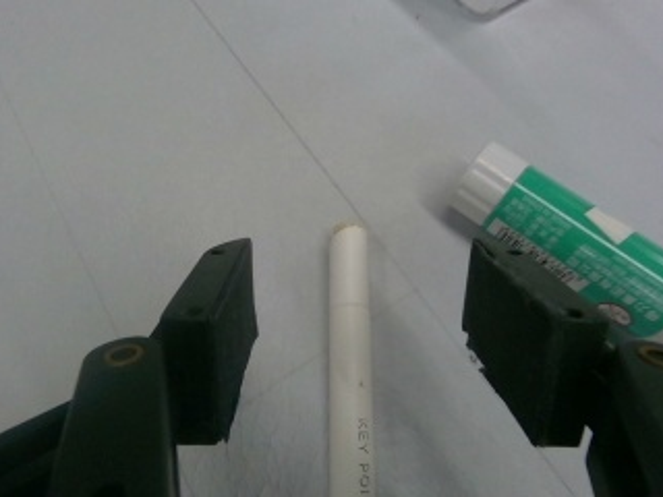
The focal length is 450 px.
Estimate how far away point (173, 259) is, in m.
0.159
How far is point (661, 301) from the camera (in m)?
0.124
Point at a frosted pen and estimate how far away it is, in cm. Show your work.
Location: (349, 382)
Endpoints: (330, 360), (369, 360)
Span in the image = 369 - 330 = 39 px
Real span ≈ 1.2 cm
Distance from the camera = focal length * real span / span in the image = 450 * 1.2 / 39 = 13.8 cm
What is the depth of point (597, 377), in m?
0.069
